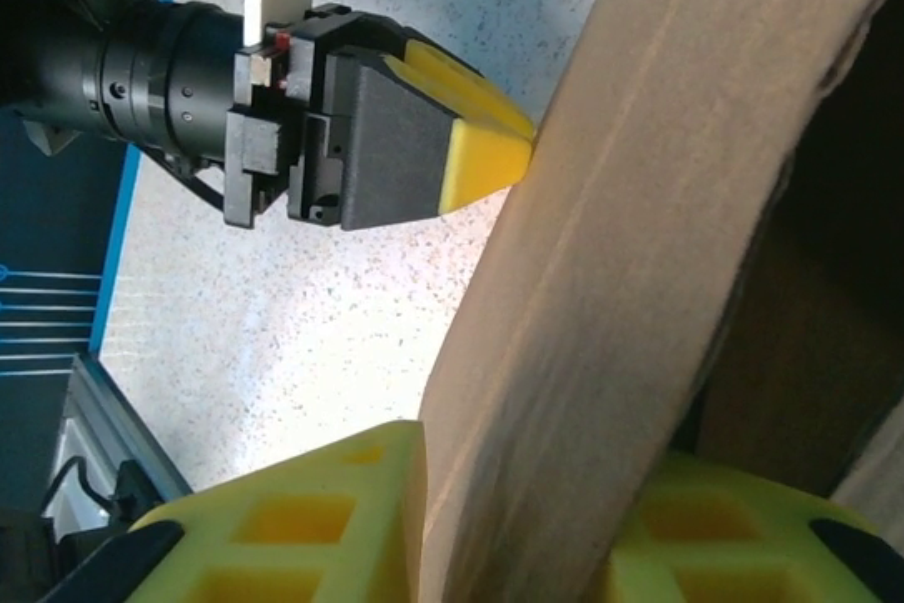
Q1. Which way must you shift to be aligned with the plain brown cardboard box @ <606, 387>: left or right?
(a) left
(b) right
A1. b

